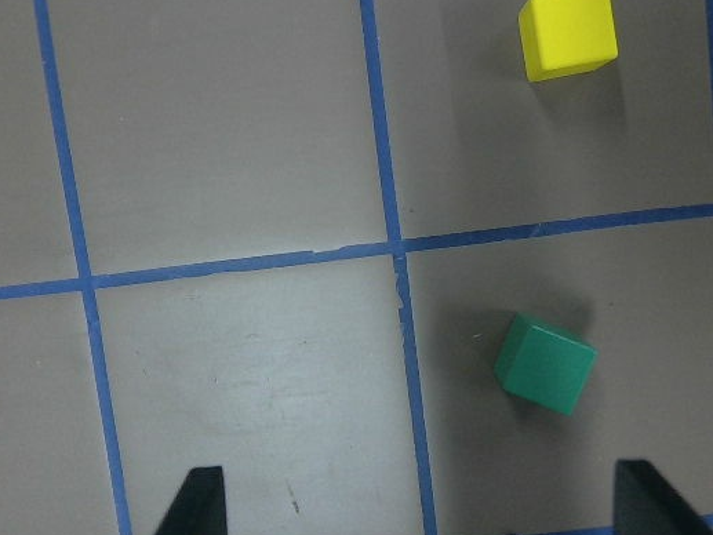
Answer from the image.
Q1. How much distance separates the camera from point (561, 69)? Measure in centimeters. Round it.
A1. approx. 42 centimeters

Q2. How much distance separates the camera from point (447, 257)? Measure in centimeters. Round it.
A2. approx. 48 centimeters

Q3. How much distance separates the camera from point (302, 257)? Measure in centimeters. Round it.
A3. approx. 48 centimeters

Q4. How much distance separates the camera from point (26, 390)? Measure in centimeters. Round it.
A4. approx. 51 centimeters

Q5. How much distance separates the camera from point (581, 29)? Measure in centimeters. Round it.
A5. approx. 40 centimeters

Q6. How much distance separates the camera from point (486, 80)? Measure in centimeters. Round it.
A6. approx. 46 centimeters

